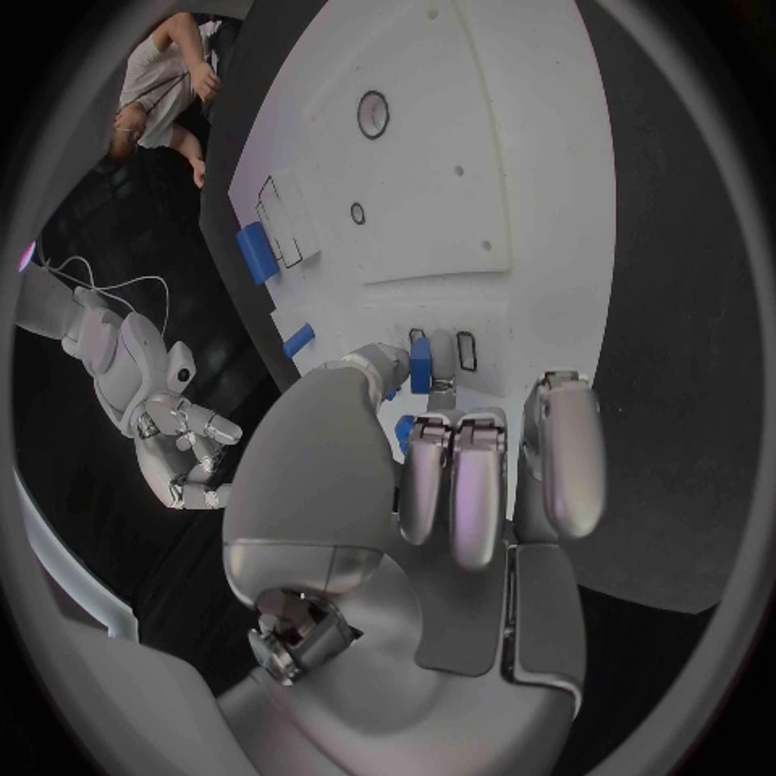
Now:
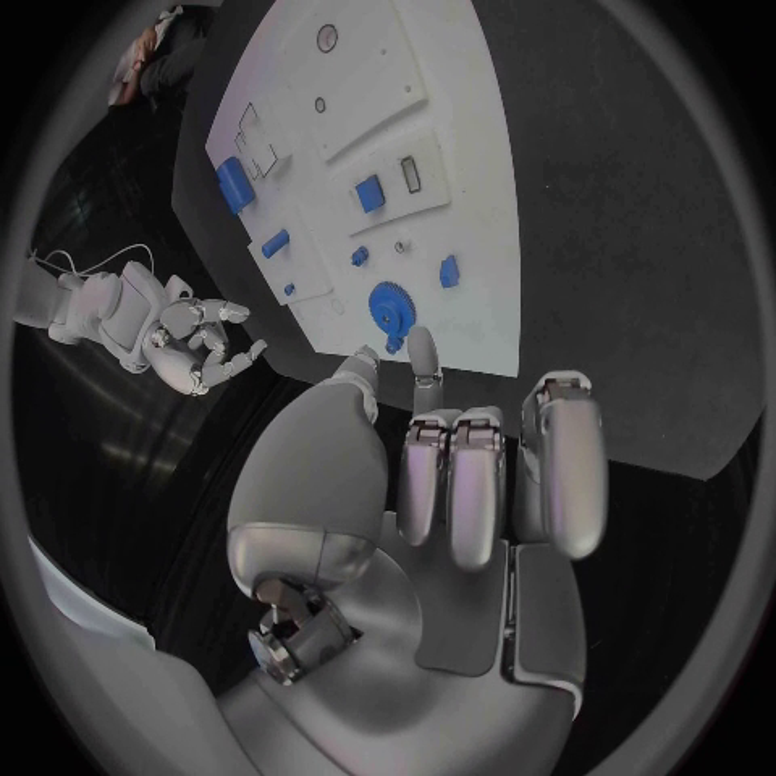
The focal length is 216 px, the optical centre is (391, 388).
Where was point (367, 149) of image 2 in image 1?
[415, 291]
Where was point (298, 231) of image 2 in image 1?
[324, 331]
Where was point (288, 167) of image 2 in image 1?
[316, 262]
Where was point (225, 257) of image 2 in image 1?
[249, 302]
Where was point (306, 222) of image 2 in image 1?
[334, 325]
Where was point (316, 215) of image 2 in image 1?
[346, 325]
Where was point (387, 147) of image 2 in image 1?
[442, 308]
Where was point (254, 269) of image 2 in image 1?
[278, 329]
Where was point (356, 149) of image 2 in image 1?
[401, 284]
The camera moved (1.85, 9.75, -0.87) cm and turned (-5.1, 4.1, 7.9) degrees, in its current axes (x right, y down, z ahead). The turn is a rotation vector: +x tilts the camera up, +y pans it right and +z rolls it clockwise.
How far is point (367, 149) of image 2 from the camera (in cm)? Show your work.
Match in image 1: (415, 291)
Lens distortion: too large to triangulate
Depth: about 14.0 cm
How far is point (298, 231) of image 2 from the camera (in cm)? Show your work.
Match in image 1: (324, 331)
Lens distortion: too large to triangulate
Depth: about 22.2 cm
